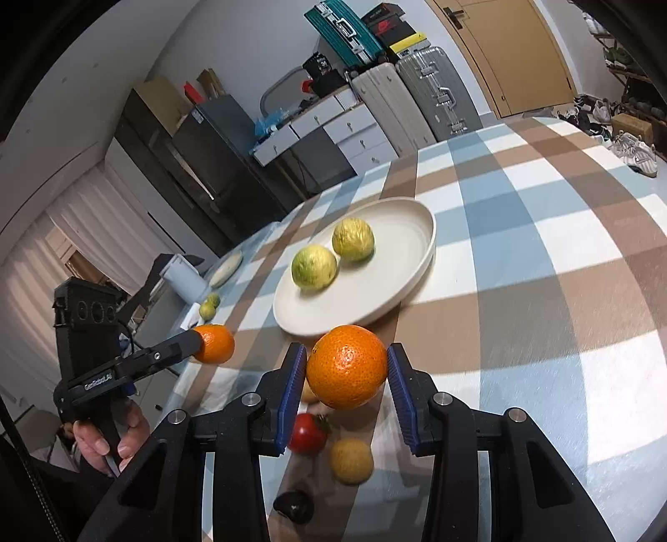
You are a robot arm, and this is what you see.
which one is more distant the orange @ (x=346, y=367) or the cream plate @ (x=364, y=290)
the cream plate
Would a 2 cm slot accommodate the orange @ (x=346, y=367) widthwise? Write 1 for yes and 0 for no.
0
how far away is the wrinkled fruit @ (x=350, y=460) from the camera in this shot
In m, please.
0.117 m
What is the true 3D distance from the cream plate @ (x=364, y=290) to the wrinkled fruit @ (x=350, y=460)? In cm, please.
15.8 cm
